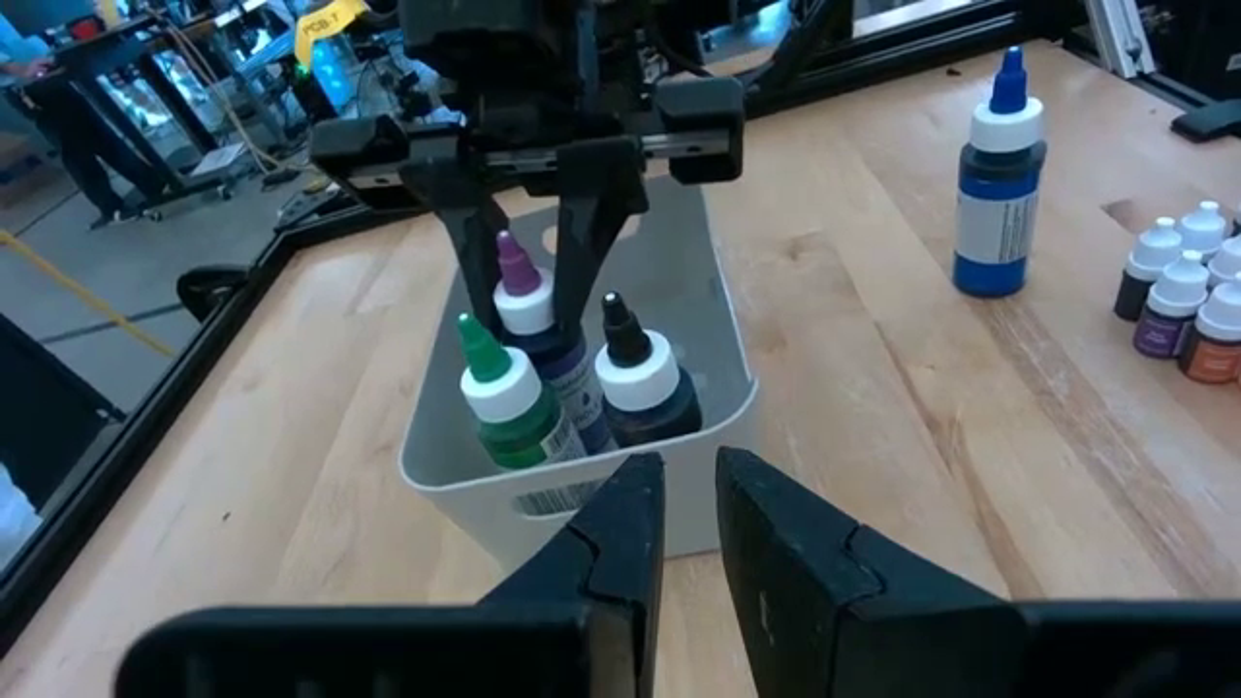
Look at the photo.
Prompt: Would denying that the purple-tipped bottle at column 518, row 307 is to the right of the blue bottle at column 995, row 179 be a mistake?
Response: No

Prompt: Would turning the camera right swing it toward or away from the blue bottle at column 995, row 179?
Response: Toward

